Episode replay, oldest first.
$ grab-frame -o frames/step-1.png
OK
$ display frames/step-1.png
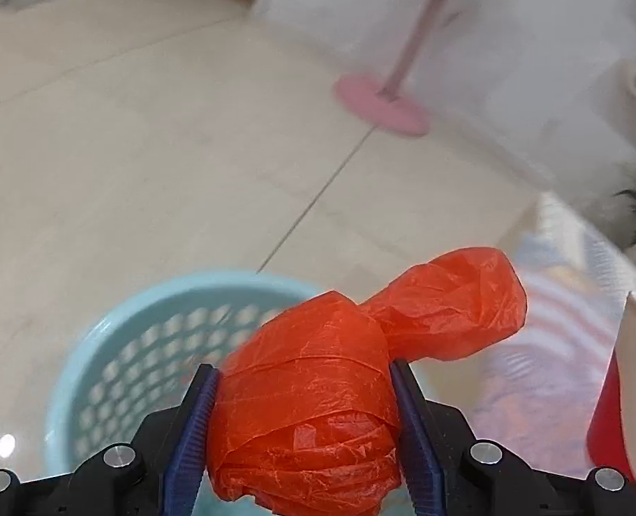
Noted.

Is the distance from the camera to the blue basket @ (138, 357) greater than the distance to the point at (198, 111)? no
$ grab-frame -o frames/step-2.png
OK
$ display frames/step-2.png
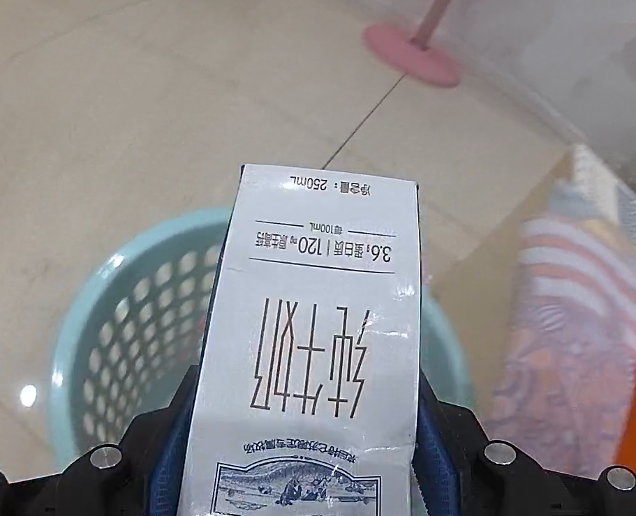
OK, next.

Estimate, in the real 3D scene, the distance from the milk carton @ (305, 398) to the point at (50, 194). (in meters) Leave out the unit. 0.716
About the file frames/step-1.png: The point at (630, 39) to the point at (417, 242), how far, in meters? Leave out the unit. 1.213
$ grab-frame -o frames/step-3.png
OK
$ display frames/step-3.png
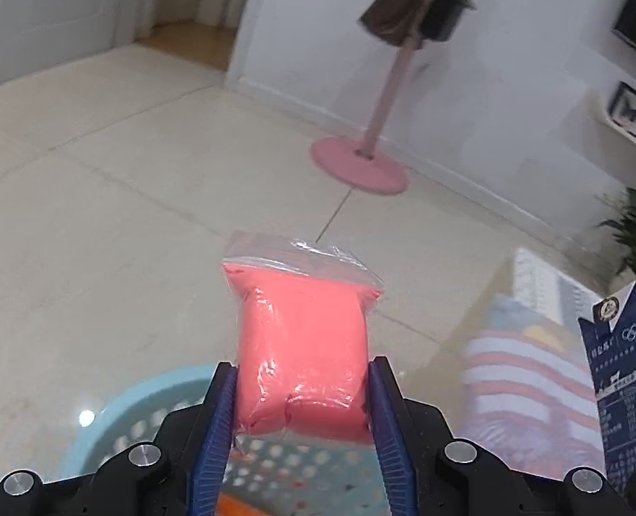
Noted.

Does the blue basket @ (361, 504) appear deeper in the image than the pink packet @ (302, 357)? yes
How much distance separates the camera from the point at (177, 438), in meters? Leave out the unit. 0.084
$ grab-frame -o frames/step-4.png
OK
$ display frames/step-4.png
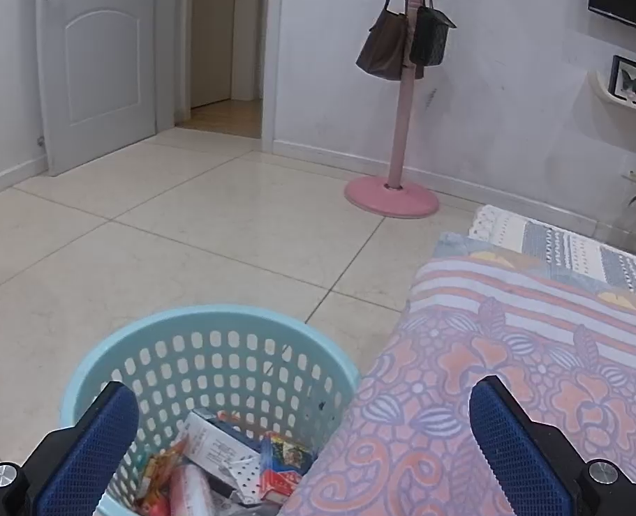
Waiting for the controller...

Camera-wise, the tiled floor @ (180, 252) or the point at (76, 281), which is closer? point at (76, 281)
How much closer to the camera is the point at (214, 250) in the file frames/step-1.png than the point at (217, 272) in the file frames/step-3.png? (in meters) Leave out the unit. 0.135
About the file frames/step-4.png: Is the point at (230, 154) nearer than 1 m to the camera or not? no
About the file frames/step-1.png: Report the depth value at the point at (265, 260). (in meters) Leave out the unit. 0.807
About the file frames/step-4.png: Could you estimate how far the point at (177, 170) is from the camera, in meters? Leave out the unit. 1.802
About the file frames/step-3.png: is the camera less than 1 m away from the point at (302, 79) no
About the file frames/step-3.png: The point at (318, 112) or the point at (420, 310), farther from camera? point at (318, 112)
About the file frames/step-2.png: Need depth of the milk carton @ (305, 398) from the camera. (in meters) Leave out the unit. 0.095
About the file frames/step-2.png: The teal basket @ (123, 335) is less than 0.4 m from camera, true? yes
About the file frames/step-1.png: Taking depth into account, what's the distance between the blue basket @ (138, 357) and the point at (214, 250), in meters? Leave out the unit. 0.466
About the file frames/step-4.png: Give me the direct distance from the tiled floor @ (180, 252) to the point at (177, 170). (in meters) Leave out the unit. 0.734
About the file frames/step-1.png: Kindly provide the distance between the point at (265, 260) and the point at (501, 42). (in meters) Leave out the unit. 1.270
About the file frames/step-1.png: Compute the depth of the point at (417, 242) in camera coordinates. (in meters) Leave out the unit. 1.021
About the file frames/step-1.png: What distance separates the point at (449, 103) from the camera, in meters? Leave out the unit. 1.600
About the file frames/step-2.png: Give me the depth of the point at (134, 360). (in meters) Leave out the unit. 0.326
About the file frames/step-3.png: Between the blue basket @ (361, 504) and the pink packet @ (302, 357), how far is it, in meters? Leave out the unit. 0.299
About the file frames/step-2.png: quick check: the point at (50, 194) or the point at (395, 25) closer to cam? point at (50, 194)
